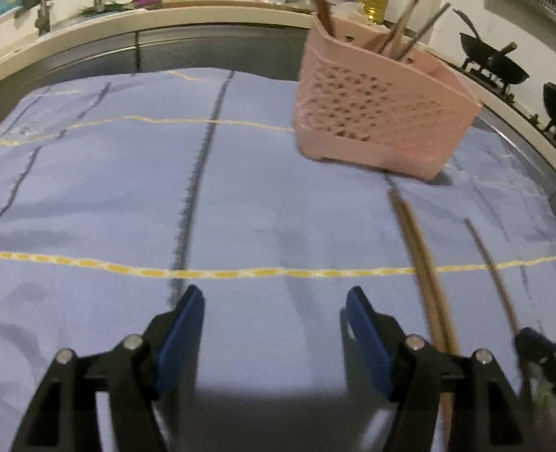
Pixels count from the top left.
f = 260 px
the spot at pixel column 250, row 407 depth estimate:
4 inches
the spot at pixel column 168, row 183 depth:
6 inches
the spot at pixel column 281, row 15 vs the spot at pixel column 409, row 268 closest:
the spot at pixel column 409, row 268
